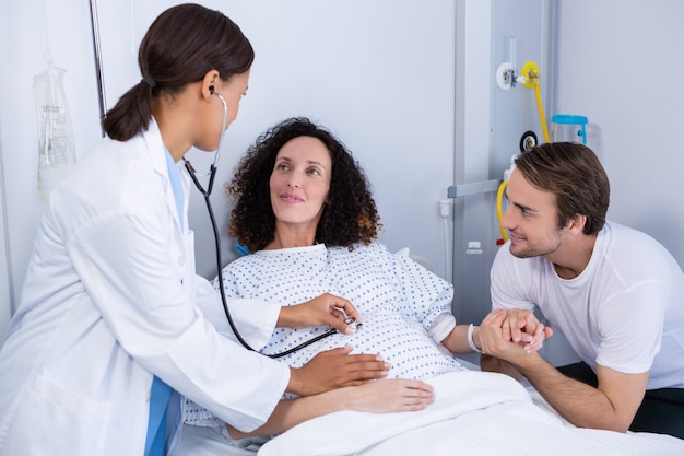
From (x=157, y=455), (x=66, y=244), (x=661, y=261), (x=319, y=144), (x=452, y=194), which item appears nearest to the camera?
(x=66, y=244)

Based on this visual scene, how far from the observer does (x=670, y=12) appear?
212 centimetres

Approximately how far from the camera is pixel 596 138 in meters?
2.38

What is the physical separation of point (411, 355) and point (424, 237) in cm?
92

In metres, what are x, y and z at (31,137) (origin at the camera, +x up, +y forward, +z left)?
(0.21, 1.52, 0.71)

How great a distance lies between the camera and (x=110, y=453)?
3.69ft

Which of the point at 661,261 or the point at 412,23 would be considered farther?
the point at 412,23

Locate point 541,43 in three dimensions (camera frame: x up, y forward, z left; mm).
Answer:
(680, 2461, -735)

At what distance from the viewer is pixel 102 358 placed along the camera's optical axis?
111 cm

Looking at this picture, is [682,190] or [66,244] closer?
[66,244]

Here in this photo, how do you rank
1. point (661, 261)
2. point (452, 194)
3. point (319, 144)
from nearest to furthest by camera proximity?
1. point (661, 261)
2. point (319, 144)
3. point (452, 194)

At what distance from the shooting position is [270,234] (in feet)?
6.29

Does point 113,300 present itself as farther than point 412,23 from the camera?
No

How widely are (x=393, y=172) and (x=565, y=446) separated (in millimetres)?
1237

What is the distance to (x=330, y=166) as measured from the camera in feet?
6.35

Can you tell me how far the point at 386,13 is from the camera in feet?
7.18

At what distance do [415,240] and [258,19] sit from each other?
0.93 m

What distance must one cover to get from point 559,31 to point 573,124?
0.43 metres

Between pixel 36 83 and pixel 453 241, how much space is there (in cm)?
149

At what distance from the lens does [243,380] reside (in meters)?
1.19

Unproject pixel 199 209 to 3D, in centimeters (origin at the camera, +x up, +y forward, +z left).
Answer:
(5, 188, 40)

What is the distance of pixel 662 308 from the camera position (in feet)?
5.06

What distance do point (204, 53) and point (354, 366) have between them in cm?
71
